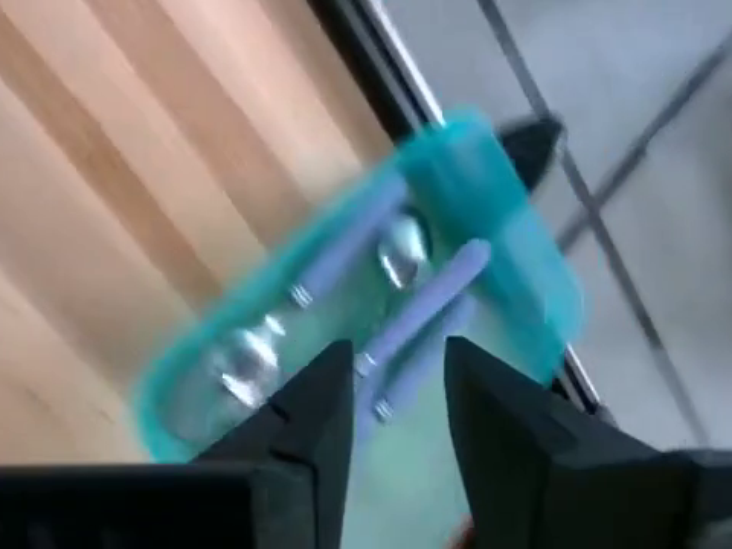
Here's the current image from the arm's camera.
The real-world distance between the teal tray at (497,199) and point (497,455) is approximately 17.5 centimeters.
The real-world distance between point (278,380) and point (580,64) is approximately 199.6 centimeters.
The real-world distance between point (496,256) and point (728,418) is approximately 265.4 centimeters.
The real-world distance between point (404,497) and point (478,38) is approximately 157.8 centimeters.
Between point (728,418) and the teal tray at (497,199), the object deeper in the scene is point (728,418).
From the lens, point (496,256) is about 25.5 centimeters away.
